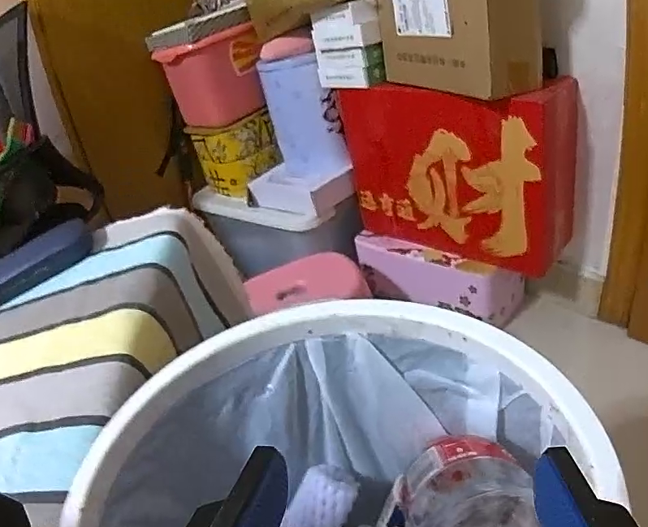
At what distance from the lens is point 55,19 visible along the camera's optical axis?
85.7cm

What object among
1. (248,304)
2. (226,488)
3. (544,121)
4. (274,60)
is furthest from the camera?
(274,60)

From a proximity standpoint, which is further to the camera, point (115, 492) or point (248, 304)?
point (248, 304)

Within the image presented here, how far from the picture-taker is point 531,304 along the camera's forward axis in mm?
964

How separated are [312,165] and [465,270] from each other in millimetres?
378

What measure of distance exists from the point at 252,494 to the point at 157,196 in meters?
1.177

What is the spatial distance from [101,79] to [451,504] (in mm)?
1102

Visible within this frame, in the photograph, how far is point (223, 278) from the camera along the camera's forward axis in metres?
0.469

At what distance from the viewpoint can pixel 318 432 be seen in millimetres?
278

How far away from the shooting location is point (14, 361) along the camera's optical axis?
32.0cm

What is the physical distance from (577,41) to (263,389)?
0.717 m

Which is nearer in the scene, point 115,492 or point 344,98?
point 115,492

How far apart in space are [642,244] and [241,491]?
837mm

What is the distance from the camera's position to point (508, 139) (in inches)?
26.83

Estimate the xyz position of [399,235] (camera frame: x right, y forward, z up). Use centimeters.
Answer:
(14.5, 95.7, 5.6)

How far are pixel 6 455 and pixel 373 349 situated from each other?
0.232 metres

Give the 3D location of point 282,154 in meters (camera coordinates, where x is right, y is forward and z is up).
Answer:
(-0.091, 1.049, 0.232)

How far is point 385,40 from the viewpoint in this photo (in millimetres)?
757

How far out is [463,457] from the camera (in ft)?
0.614

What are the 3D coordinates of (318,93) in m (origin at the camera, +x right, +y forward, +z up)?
(-0.018, 0.913, 0.322)

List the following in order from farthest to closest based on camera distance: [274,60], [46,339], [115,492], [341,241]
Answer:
[341,241]
[274,60]
[46,339]
[115,492]

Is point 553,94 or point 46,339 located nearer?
point 46,339

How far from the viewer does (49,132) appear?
0.938 m
